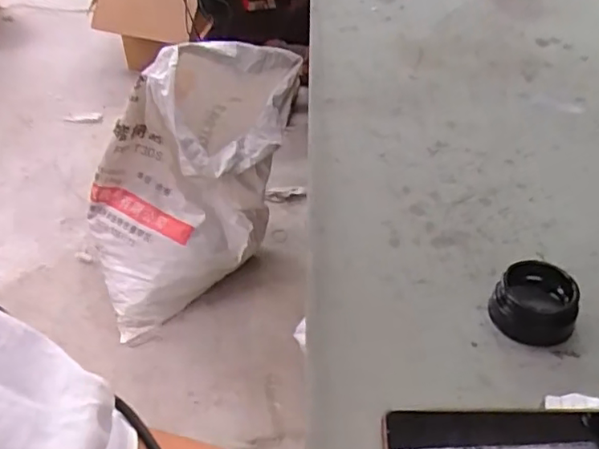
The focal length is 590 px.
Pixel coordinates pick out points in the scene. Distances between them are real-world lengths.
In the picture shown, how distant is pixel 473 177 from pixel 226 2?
62.80 inches

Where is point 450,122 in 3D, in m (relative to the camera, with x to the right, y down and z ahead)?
(0.177, -0.119, 0.684)

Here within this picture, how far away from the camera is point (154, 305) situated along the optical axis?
4.439 ft

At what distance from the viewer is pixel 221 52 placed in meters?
1.169

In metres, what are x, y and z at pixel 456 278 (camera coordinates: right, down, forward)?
(0.133, 0.046, 0.496)

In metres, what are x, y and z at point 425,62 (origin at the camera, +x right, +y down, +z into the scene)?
(0.171, -0.219, 0.794)

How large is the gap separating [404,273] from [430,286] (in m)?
0.026

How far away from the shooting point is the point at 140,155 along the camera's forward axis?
1367 mm

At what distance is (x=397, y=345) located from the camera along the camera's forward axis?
45.5 centimetres

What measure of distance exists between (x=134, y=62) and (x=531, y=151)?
2.051m

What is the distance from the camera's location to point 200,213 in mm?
1355

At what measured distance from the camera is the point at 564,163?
2.006 ft

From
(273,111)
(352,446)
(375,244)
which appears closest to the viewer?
(352,446)

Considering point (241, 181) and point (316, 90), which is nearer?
point (316, 90)

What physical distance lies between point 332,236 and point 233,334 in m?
0.803

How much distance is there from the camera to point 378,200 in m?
0.593

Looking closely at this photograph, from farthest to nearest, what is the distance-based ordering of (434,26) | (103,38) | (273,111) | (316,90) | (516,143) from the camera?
(103,38) > (273,111) > (434,26) > (316,90) > (516,143)

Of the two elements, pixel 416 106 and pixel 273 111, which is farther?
pixel 273 111

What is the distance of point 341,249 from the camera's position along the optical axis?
1.761 ft

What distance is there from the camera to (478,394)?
1.357 ft

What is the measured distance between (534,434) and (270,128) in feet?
3.225

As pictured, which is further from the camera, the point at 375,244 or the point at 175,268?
the point at 175,268

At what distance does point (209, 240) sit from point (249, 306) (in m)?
0.178
